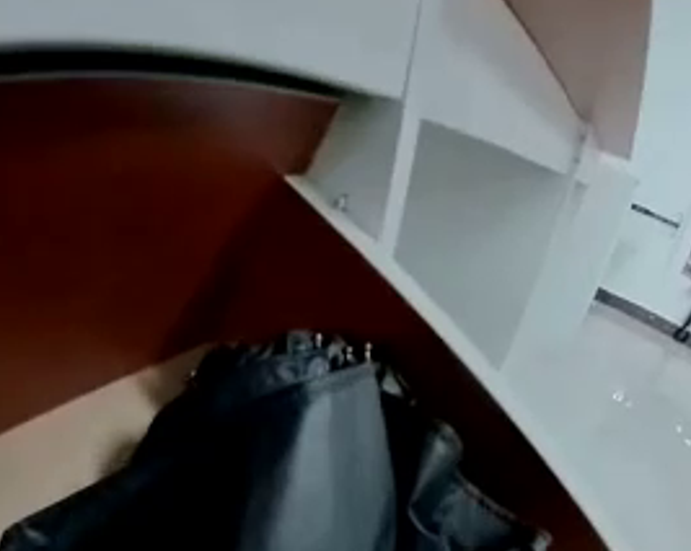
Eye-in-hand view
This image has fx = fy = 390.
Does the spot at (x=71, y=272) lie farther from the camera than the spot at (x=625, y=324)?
Nope
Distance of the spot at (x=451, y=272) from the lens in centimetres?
67.7 cm
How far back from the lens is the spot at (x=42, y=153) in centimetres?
8.0 cm
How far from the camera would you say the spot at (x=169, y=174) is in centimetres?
11.4 cm
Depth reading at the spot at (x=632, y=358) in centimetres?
169.8 cm
